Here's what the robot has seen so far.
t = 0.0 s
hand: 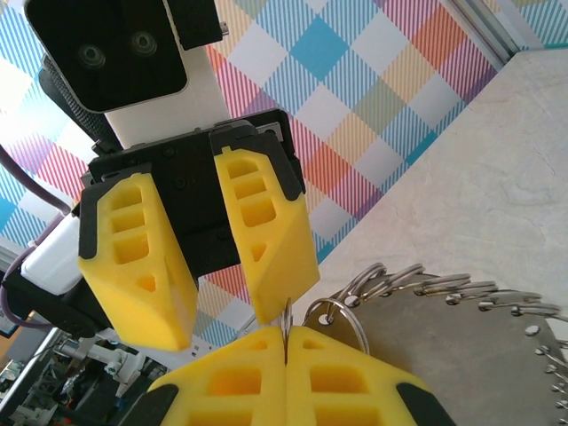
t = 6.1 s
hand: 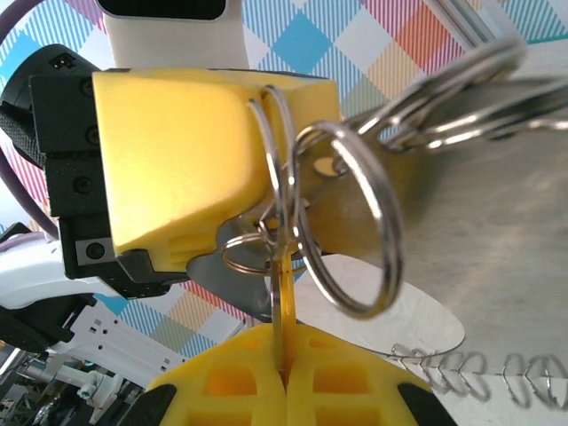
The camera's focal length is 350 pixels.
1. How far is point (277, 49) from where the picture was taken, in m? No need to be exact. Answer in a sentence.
The camera is separated from point (277, 49) by 0.67 meters.
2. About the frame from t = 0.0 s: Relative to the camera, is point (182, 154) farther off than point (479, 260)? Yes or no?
No
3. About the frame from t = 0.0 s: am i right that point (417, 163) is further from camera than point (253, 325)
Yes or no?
No
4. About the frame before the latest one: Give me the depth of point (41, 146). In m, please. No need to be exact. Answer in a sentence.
Seen from the camera, point (41, 146) lies at a depth of 0.71 meters.
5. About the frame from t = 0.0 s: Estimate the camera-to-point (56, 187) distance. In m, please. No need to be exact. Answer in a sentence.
The range from the camera to point (56, 187) is 0.74 meters.
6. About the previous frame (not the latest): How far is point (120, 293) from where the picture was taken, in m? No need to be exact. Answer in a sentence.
Point (120, 293) has a depth from the camera of 0.10 meters.
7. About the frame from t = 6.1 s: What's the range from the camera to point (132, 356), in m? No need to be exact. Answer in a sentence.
The estimated depth of point (132, 356) from the camera is 0.45 meters.
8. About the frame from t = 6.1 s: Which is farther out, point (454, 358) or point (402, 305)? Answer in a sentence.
Of point (454, 358) and point (402, 305), the camera is farther from point (402, 305).
